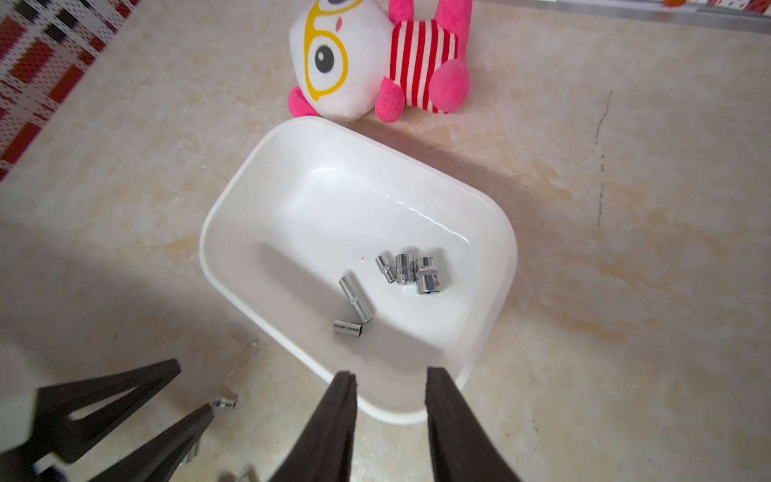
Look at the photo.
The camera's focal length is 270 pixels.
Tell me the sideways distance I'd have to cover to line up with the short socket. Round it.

left 4 cm

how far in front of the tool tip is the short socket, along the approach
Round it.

about 13 cm

